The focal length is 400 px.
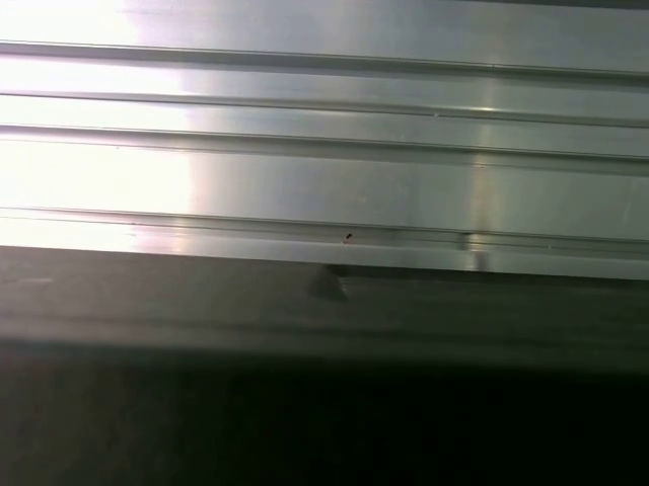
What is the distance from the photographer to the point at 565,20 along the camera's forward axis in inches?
7.13

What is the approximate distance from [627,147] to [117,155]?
246 millimetres

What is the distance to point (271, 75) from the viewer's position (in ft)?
0.614

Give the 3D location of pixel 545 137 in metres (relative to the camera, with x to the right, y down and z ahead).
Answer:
(0.107, -0.054, 0.192)

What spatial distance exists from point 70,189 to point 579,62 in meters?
0.249

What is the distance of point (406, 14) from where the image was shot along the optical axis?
18.4cm

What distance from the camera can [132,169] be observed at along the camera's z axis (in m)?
0.196

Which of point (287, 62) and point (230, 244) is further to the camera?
point (230, 244)

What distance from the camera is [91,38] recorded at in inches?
7.38

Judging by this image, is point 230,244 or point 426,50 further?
point 230,244

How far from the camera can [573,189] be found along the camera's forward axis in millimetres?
201

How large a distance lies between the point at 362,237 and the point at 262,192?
0.182ft

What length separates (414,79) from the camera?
18.6cm

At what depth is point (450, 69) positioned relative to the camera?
18.5cm

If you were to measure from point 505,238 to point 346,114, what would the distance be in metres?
0.103

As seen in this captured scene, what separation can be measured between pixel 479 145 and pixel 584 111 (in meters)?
0.049

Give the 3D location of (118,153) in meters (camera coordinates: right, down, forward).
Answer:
(-0.100, -0.047, 0.195)

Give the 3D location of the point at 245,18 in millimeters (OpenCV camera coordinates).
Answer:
(-36, -107, 185)

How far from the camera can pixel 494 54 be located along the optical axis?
183 millimetres

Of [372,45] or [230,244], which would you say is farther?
[230,244]

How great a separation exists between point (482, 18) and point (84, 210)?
21.3 centimetres
